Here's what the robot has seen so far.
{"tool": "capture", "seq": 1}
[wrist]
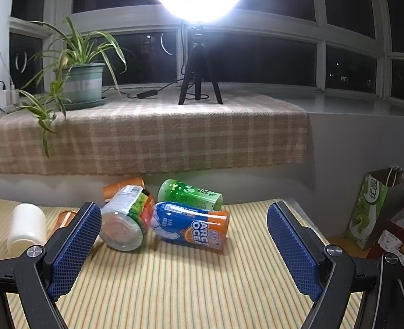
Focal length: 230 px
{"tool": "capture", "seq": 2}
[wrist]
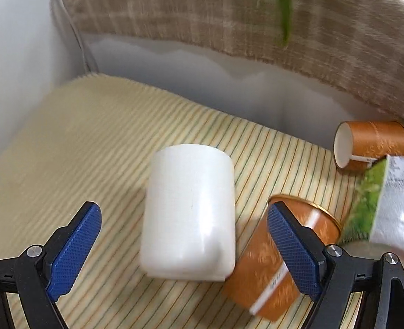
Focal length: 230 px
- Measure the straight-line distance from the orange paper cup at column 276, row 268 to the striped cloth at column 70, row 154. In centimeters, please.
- 25.3 cm
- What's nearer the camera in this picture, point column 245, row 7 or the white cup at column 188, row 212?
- the white cup at column 188, row 212
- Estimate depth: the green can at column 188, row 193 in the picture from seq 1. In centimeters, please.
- 41.2 cm
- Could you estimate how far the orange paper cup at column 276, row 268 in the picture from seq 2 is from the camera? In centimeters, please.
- 12.9 cm
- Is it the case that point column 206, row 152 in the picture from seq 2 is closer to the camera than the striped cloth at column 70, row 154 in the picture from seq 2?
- yes
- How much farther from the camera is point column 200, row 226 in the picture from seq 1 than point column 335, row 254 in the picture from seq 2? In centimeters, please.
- 26.2 cm
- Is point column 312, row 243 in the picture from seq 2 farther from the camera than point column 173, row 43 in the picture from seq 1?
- no
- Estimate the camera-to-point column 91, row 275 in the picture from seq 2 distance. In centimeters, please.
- 17.5 cm
